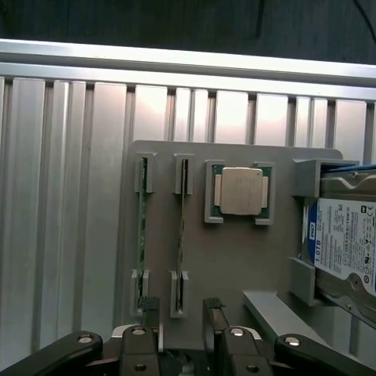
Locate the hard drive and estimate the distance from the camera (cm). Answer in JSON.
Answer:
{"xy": [355, 243], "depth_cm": 22.2}

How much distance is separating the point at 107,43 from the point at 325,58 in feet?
2.74

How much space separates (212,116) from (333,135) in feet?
0.41

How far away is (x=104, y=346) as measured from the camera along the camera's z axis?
96mm

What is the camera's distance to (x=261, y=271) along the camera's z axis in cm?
30.3

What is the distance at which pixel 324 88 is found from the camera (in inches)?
12.50

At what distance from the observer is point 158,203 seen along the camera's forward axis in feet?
0.96

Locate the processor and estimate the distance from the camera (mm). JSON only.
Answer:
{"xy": [239, 191], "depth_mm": 286}

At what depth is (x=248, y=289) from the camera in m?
0.30

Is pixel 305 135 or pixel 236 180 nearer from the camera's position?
pixel 236 180

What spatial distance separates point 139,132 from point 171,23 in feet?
3.37

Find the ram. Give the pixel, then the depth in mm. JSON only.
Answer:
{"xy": [181, 234], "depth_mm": 288}

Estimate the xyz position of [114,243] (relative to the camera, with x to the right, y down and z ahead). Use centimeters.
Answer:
(-7.2, 5.4, 29.6)

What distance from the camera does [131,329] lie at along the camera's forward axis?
9.9 centimetres

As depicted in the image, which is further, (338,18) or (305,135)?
(338,18)

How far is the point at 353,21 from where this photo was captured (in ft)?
4.09

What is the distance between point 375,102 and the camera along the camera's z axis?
323 millimetres

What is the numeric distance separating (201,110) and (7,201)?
21.0cm

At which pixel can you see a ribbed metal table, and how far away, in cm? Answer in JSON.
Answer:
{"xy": [18, 195], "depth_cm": 28.8}

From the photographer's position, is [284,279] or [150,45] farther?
[150,45]

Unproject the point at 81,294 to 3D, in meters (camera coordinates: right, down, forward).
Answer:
(-0.104, 0.104, 0.294)
